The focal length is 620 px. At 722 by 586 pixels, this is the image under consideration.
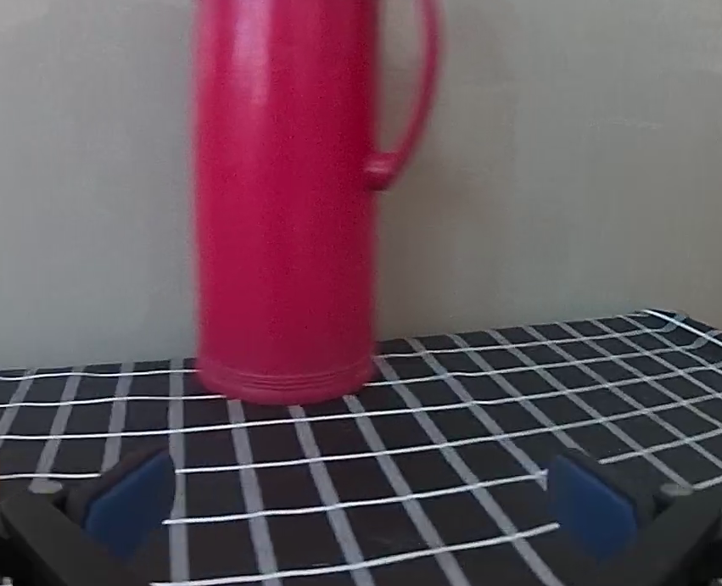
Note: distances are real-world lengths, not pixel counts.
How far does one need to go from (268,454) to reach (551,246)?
1.197 ft

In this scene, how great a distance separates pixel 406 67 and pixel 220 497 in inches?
14.32

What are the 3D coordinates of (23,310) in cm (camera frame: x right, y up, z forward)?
(-27.6, -1.4, 46.4)

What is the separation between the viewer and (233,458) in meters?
0.345

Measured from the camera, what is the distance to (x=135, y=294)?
19.27 inches

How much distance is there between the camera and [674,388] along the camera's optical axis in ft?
1.444

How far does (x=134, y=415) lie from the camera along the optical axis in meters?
0.388

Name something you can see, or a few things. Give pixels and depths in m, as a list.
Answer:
- tall pink thermos jug (299, 136): 0.384 m

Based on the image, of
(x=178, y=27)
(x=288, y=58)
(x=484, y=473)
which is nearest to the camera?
(x=484, y=473)

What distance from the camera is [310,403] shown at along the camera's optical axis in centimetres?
41.9

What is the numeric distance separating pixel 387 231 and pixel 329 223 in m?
0.143

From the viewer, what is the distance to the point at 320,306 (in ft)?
1.356

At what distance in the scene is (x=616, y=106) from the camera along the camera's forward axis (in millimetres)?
577

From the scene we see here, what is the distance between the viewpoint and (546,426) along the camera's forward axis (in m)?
0.392

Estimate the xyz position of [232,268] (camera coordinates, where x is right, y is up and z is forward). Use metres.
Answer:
(-0.085, 0.016, 0.410)

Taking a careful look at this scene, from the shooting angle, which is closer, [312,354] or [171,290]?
[312,354]

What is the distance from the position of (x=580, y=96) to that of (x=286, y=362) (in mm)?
382

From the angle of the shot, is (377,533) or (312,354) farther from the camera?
(312,354)
